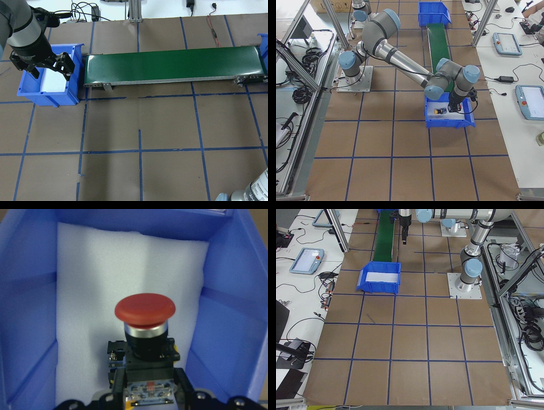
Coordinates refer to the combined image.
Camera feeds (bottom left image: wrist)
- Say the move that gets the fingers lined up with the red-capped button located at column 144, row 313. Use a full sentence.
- The end effector points straight at the red-capped button located at column 144, row 313 after shifting 0.005 metres left and 0.057 metres up.
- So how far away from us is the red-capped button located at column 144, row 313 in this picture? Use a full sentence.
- The red-capped button located at column 144, row 313 has a depth from the camera of 0.135 metres.
